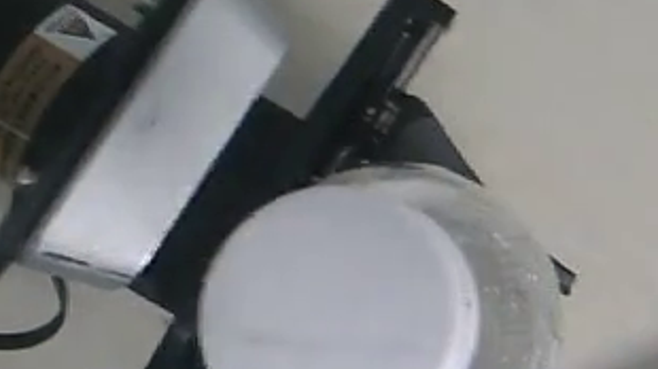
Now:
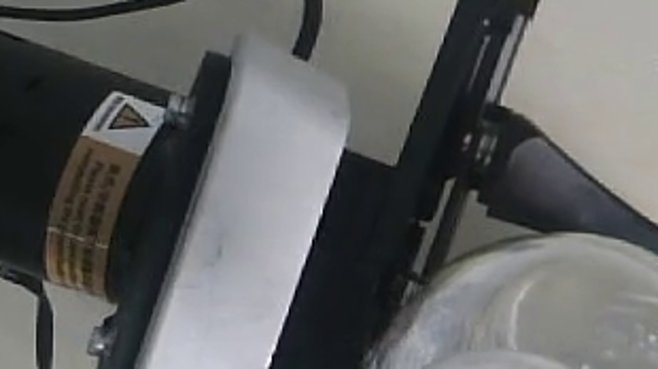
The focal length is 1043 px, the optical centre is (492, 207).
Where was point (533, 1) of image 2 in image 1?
[451, 12]
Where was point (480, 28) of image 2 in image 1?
[403, 24]
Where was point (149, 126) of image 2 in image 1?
[95, 39]
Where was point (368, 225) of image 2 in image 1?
[269, 162]
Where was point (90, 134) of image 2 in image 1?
[40, 33]
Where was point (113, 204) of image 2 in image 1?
[48, 95]
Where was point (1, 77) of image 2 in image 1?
out of view
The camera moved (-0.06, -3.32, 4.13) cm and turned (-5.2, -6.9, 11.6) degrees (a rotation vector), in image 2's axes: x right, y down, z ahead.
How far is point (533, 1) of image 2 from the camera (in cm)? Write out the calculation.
Match in image 1: (451, 12)
Lens distortion: small
Corrected for the turn = (451, 12) rotated by (5.2, 6.9, -11.6) degrees = (527, -88)
Shift in y = -88 - 1 = -89 px
Pixels from centre = -88 - 207 = -295 px
Depth = (focal length * move down - pixels from centre * move ahead) / shift = (1043 * (-3.32) - (-295) * 4.13) / (-89) = (-3462.76 - (-1218.35)) / (-89) = -2244.41 / (-89) = 25.2 cm
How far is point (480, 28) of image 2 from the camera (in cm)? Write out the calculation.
Match in image 1: (403, 24)
Lens distortion: small
Corrected for the turn = (403, 24) rotated by (5.2, 6.9, -11.6) degrees = (482, -64)
Shift in y = -64 - 28 = -92 px
Pixels from centre = -64 - 207 = -271 px
Depth = (focal length * move down - pixels from centre * move ahead) / shift = (1043 * (-3.32) - (-271) * 4.13) / (-92) = (-3462.76 - (-1119.23)) / (-92) = -2343.53 / (-92) = 25.5 cm
